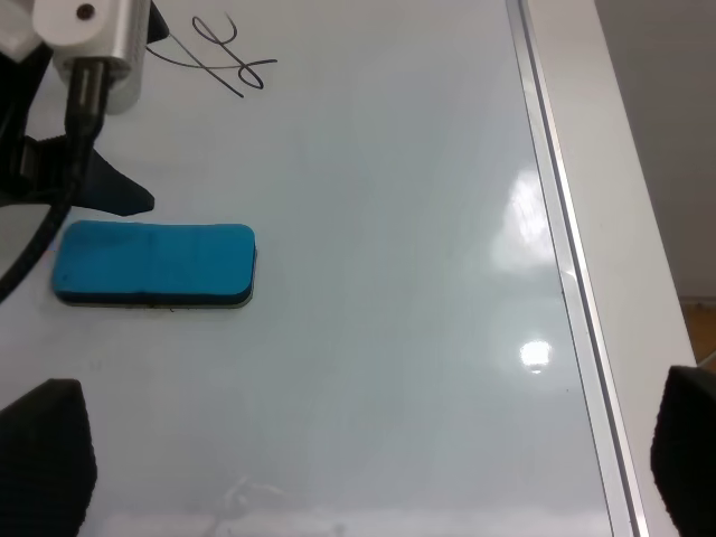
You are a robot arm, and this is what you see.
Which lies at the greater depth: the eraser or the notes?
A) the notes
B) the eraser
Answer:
A
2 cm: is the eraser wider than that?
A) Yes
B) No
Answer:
A
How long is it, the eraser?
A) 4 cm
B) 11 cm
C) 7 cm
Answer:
B
